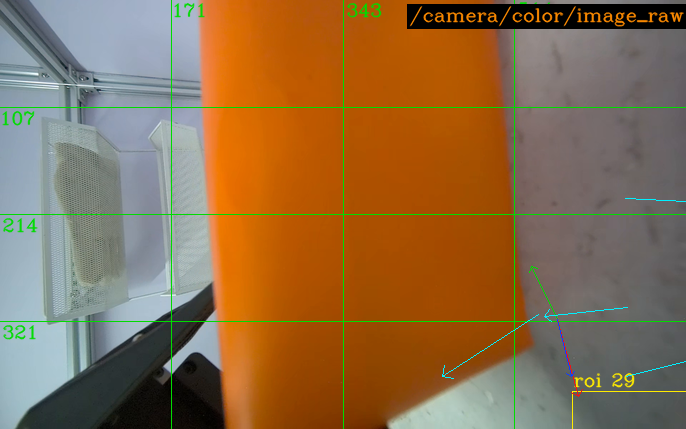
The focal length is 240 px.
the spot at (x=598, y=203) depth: 2.3 in.
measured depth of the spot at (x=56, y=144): 16.3 in.
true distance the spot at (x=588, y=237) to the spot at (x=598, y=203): 0.3 in.
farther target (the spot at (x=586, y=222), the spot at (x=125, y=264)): The spot at (x=125, y=264).
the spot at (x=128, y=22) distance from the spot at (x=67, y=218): 14.3 in.
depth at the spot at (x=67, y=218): 16.1 in.
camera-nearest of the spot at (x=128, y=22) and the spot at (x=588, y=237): The spot at (x=588, y=237).
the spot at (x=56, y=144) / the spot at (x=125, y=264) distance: 9.5 in.
